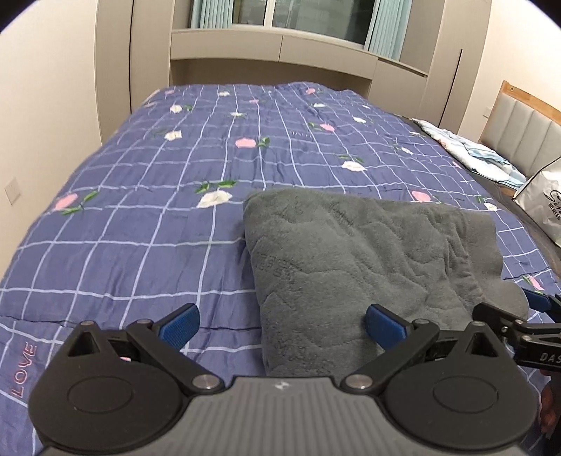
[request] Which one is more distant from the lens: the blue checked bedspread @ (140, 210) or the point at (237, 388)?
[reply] The blue checked bedspread @ (140, 210) is the more distant one.
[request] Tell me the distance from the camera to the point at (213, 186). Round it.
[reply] Roughly 0.36 m.
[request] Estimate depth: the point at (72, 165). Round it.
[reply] That's 1.13 m.
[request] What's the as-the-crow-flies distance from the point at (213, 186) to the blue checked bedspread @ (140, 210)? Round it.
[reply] It comes to 0.11 m.
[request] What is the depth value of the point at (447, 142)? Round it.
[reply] Approximately 0.94 m.
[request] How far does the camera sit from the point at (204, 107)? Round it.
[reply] Its depth is about 0.68 m.
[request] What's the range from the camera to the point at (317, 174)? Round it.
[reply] Looks like 0.44 m.
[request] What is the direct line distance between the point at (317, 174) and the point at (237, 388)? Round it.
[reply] I'd say 0.41 m.
